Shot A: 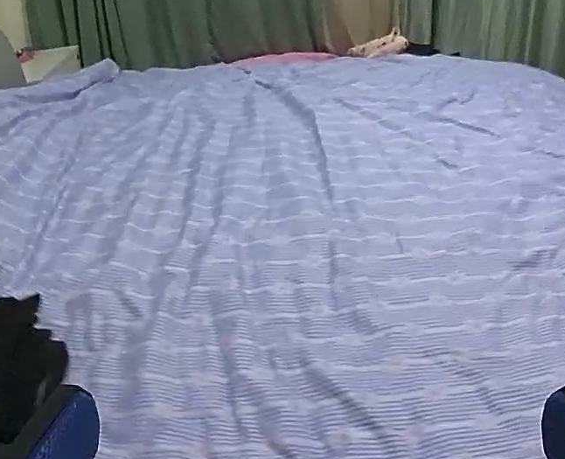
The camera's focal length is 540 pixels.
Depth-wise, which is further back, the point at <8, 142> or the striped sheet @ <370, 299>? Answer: point at <8, 142>
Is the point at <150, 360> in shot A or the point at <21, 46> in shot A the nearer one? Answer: point at <150, 360> in shot A
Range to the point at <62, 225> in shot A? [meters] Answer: 0.928
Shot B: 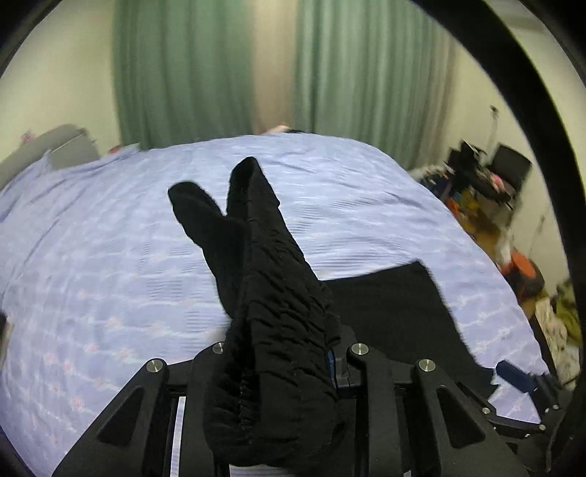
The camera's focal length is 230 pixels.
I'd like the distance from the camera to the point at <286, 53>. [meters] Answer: 1.354
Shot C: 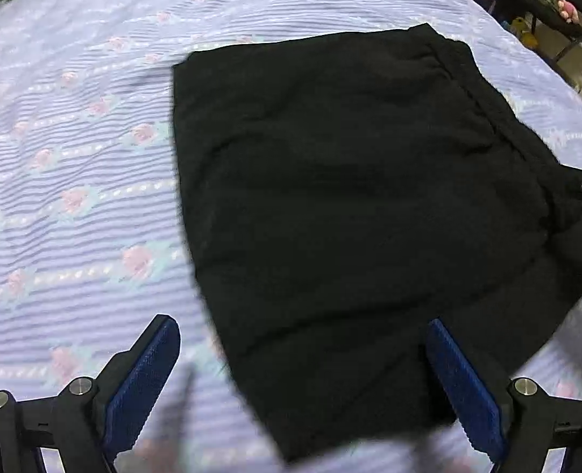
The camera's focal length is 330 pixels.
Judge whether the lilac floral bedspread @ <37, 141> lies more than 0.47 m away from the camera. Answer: No
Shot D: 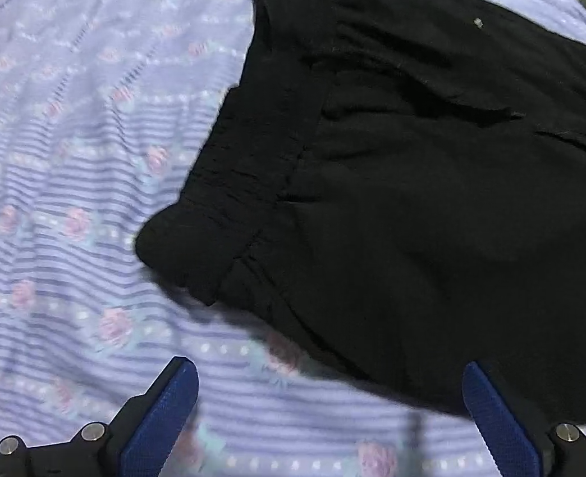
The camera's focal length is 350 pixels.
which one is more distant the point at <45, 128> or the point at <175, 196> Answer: point at <45, 128>
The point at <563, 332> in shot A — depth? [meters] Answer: 0.670
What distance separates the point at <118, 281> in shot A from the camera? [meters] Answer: 0.797
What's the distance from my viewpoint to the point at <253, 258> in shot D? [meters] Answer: 0.143
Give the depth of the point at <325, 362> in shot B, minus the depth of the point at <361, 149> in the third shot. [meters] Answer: -0.148
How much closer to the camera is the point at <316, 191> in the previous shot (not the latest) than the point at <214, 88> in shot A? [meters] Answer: 1.273
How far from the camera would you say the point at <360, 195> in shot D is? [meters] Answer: 0.147
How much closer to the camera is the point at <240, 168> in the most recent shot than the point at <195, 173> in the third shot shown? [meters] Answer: 0.035
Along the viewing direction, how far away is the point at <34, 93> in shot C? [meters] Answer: 0.265
